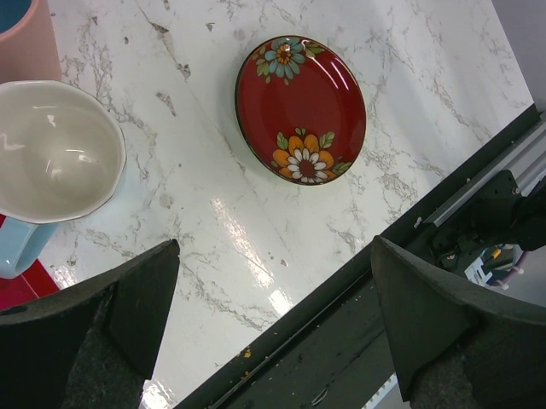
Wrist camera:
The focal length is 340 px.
Query: Where along the depth axis is the spot at (292, 319), counting from the camera, in centimeters? Roughly is fine. Spell it out.
Result: Thirty-seven centimetres
Query: Does the camera see the spot at (466, 197) at a greater distance than the spot at (26, 31)? (Y/N)
Result: Y
Query: Tell me the distance between the camera and the spot at (527, 97). [centimeters] Roughly is fine. Spell it out.
Result: Fifty-five centimetres
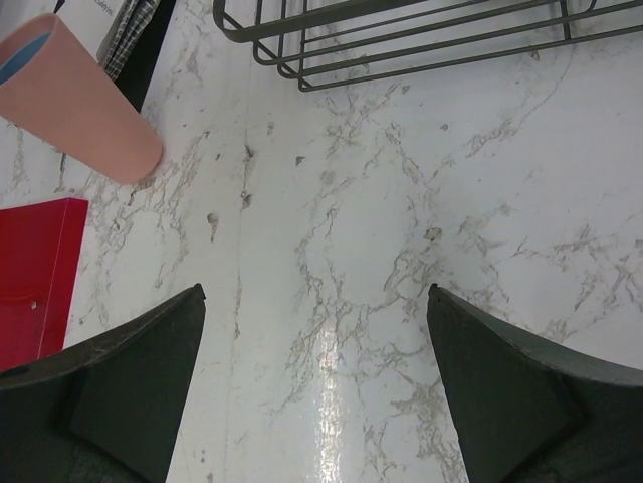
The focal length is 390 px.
Query: Where along the depth axis is the spot at (200, 216), counting from the camera, in centimeters? Roughly is fine. Spell it out.
Result: Thirty-six centimetres
Query: Does the camera see the spot at (172, 269) at a greater distance than the spot at (376, 183)? (Y/N)
Result: Y
Query: Tell me the distance between the camera and the spot at (406, 38). [centimeters] Roughly is fine. Spell it out.
Result: Thirty-two centimetres
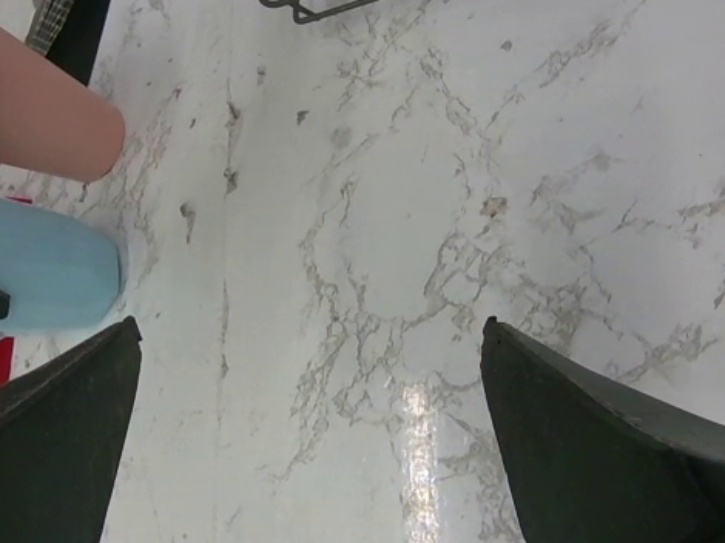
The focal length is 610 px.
Query: Where along the depth axis is the spot at (333, 386), counting from the camera, in centimeters? Roughly is fine. Spell it out.
Result: Thirty-one centimetres
Query: Does the camera see the spot at (650, 465) at a greater distance than the spot at (668, 218)? (Y/N)
Result: N
Query: Tell me the distance between the camera and the spot at (74, 337). [centimeters] Roughly is fine. Spell it out.
Result: Forty centimetres
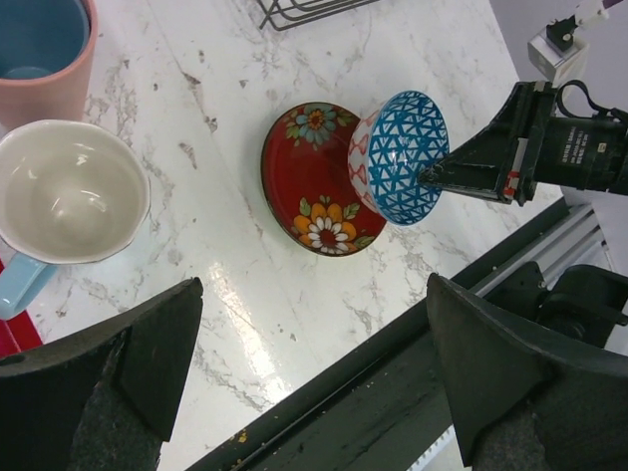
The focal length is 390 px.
Query: Where along the depth axis is the spot at (275, 260), counting from the camera, in centimeters? Roughly is fine. Spell it out.
Result: Thirty-nine centimetres
Query: Does the camera see the spot at (532, 325) at a greater distance than the spot at (321, 231)? (Y/N)
Result: N
Query: Tell me the distance between the camera and the spot at (220, 139). [centimeters] Roughly is fine. Spell it out.
Result: Thirty-eight centimetres
